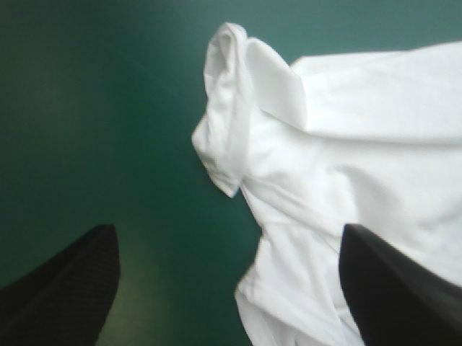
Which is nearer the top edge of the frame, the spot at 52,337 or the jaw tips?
the jaw tips

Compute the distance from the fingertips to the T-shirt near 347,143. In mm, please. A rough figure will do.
about 233 millimeters

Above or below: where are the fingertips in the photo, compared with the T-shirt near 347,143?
below

